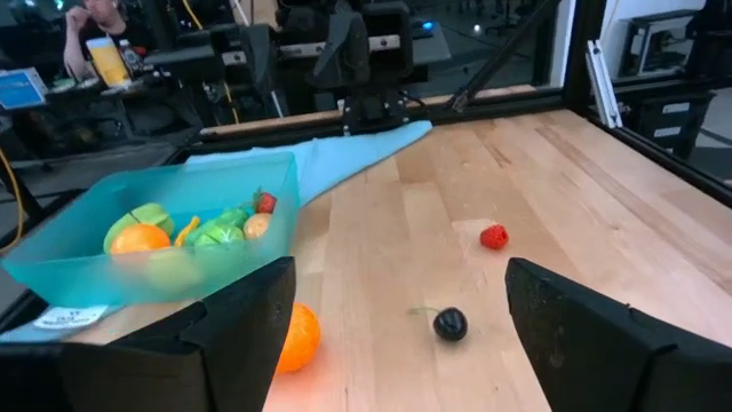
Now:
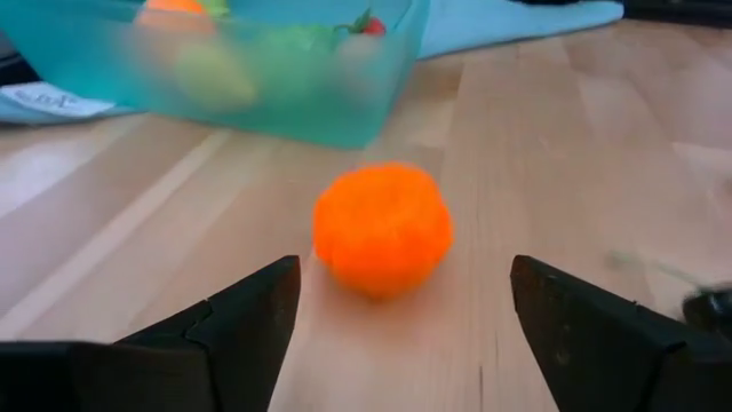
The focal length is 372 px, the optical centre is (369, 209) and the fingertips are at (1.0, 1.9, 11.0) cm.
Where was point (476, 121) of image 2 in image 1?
[341, 244]
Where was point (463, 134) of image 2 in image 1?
[333, 256]
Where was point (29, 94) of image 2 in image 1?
[50, 320]
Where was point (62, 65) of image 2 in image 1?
[67, 293]
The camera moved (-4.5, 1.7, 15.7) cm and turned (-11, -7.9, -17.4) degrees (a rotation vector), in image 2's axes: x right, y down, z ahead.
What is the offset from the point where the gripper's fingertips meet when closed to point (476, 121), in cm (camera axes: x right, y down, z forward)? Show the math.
Match in image 1: (341, 244)
Lens distortion: small
With the camera's turn undone = (341, 244) rotated by (11, 7.9, 17.4) degrees = (393, 171)
Parallax in x = 393 - 476 = -83 px
Pixels from centre = 393 - 369 = 24 px
Depth = (focal length * move right - pixels from centre * move ahead) / parallax = (372 * (-4.5) - 24 * 15.7) / (-83) = (-1674 - 376.8) / (-83) = -2050.8 / (-83) = 24.7 cm
Right of the camera = (x - centre x) * depth / focal length = (476 - 369) * 24.7 / 372 = 7.1 cm
Down from the camera = (y - centre y) * depth / focal length = (121 - 209) * 24.7 / 372 = -5.8 cm
From the fingertips = (right, down, depth) - fingertips = (7.1, -5.8, 24.7) - (1.0, 1.9, 11.0) = (6.1, -7.7, 13.7) cm
Is that point where the fingertips would close? no
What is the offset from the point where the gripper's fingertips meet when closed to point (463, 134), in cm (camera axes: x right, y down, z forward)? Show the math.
Match in image 1: (333, 256)
Lens distortion: small
With the camera's turn undone = (333, 256) rotated by (11, 7.9, 17.4) degrees = (382, 180)
Parallax in x = 382 - 463 = -81 px
Pixels from centre = 382 - 369 = 13 px
Depth = (focal length * move right - pixels from centre * move ahead) / parallax = (372 * (-4.5) - 13 * 15.7) / (-81) = (-1674 - 204.1) / (-81) = -1878.1 / (-81) = 23.2 cm
Right of the camera = (x - centre x) * depth / focal length = (463 - 369) * 23.2 / 372 = 5.9 cm
Down from the camera = (y - centre y) * depth / focal length = (134 - 209) * 23.2 / 372 = -4.7 cm
From the fingertips = (right, down, depth) - fingertips = (5.9, -4.7, 23.2) - (1.0, 1.9, 11.0) = (4.9, -6.6, 12.2) cm
Is that point where the fingertips would close? no
